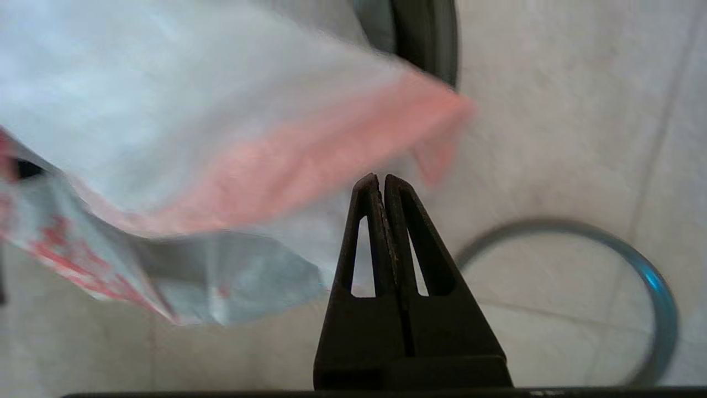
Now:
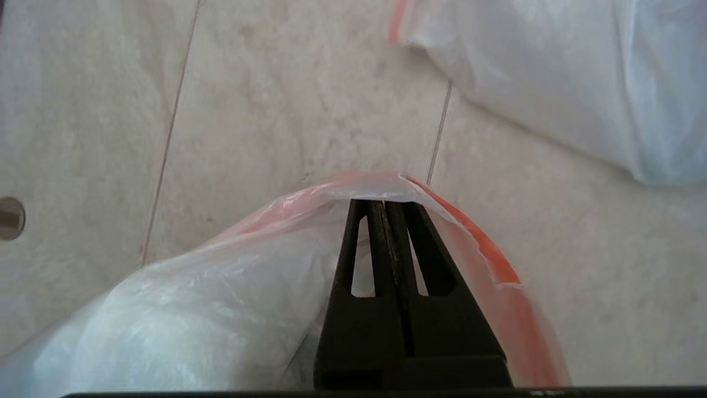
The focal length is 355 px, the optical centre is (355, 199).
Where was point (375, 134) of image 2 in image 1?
out of view
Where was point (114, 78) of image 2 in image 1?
out of view
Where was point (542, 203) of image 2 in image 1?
out of view
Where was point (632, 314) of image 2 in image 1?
[565, 76]
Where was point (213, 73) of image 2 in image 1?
out of view
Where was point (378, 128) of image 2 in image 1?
out of view
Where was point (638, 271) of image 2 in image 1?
[569, 37]
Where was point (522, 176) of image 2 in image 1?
out of view
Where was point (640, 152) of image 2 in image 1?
out of view
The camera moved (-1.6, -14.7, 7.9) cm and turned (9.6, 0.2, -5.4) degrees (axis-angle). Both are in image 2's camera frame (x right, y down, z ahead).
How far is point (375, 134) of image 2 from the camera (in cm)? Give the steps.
In image 1: out of view, so can't triangulate
Depth by eye ≈ 35.4 cm
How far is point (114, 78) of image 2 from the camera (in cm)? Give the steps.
In image 1: out of view, so can't triangulate
Depth by eye ≈ 44.2 cm
